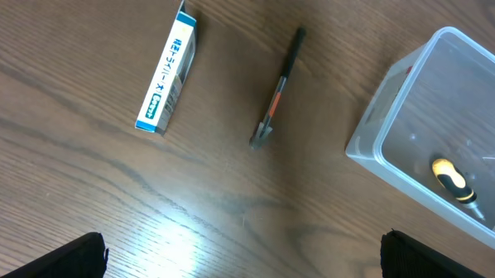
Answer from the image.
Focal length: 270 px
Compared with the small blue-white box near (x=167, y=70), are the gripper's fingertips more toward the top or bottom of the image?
The gripper's fingertips are closer to the bottom edge than the small blue-white box near (x=167, y=70).
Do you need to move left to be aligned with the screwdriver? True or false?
False.
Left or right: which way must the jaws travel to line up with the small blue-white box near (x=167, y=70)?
The small blue-white box is positioned to the gripper's left.
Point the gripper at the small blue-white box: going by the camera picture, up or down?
For the fingers to point right at the small blue-white box, the wrist-cam view says move up.
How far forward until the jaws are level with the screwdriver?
Along where the gripper points, the separation between its tips and the screwdriver is 0.256 meters.
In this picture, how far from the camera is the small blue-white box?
The camera sees the small blue-white box at a depth of 0.288 meters.
